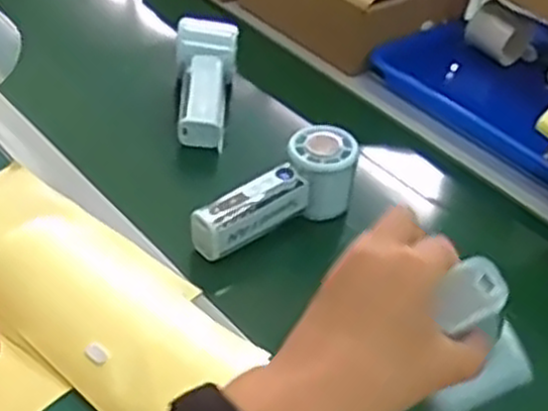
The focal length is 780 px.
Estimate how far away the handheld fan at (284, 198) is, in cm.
63.2
